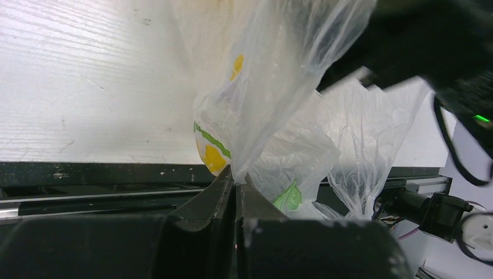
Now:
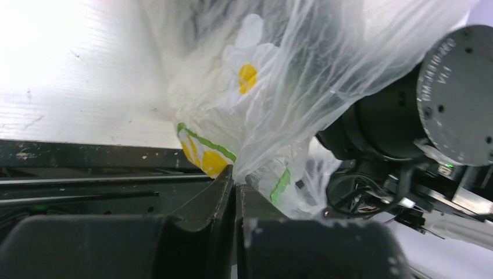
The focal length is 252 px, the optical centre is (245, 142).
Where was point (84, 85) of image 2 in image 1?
[108, 111]
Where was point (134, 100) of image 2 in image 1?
[151, 122]
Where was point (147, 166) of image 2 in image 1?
[165, 181]
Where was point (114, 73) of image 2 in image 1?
[133, 100]
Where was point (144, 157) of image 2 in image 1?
[162, 173]
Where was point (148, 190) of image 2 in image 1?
[166, 204]
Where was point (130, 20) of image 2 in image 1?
[146, 53]
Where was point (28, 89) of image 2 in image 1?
[62, 119]
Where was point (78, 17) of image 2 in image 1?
[102, 55]
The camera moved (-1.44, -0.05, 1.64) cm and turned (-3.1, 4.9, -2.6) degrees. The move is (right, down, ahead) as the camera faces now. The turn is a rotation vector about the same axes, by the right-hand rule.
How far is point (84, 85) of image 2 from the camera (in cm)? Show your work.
Same point in image 1: (108, 111)
Lens distortion: small
Without the rotation = (108, 111) rotated by (3.1, -4.9, 2.6) degrees = (79, 88)
Parallax in x = 79 - 84 = -5 px, too small to triangulate
Estimated depth: about 20.2 cm
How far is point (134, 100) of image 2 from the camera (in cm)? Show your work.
Same point in image 1: (151, 122)
Lens distortion: small
Without the rotation = (151, 122) rotated by (3.1, -4.9, 2.6) degrees = (126, 102)
Parallax in x = 126 - 134 = -8 px, too small to triangulate
Estimated depth: about 22.7 cm
